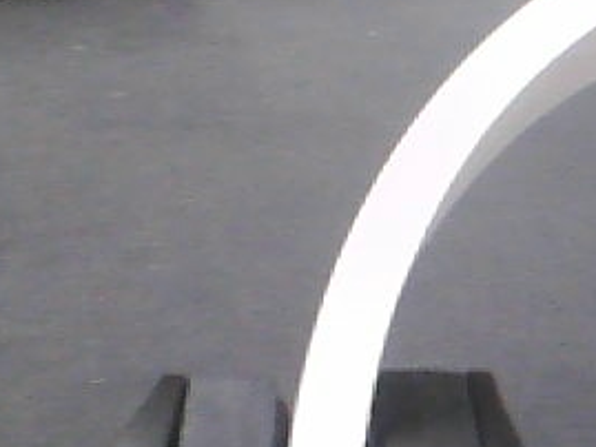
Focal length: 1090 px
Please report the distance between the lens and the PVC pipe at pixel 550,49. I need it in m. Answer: 0.142
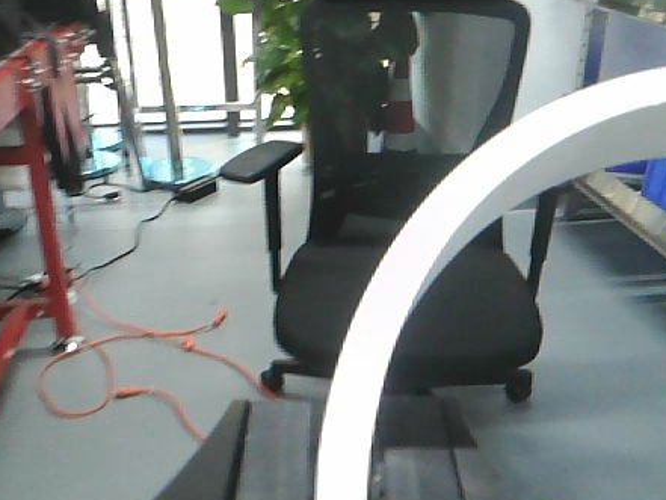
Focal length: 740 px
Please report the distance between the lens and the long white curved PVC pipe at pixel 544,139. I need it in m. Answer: 0.110
